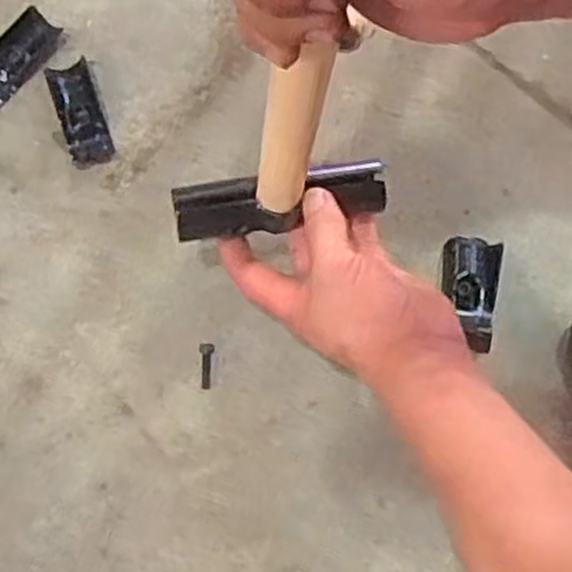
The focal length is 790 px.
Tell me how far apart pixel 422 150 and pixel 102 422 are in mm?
303

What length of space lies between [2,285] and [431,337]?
304mm

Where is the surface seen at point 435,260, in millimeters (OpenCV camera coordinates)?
(106, -18, 569)

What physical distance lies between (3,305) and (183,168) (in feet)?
0.531

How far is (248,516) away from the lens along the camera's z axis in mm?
523

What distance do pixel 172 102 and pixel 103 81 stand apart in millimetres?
55

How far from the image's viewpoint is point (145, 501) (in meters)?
0.518

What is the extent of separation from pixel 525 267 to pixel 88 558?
356 millimetres

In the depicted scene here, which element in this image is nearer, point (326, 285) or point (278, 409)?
point (326, 285)

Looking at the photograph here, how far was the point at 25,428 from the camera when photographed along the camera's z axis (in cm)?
52.2

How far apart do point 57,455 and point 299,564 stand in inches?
6.81

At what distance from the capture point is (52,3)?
598 millimetres

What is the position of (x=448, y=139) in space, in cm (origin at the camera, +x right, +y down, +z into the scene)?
(12.2, -11.0, 59.5)

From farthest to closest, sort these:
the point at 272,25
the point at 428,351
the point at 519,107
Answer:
the point at 519,107 > the point at 428,351 > the point at 272,25

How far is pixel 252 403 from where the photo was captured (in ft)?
1.766

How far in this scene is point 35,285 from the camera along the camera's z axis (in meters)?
0.547

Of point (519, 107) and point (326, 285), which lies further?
point (519, 107)

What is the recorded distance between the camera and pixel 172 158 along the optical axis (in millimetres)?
577

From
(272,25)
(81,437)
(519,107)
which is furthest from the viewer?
(519,107)

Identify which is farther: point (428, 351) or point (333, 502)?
point (333, 502)

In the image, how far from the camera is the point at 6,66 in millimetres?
581

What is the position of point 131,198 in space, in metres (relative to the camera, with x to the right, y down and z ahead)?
(-0.113, -0.064, 0.568)

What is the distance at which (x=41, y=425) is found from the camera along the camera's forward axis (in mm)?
523
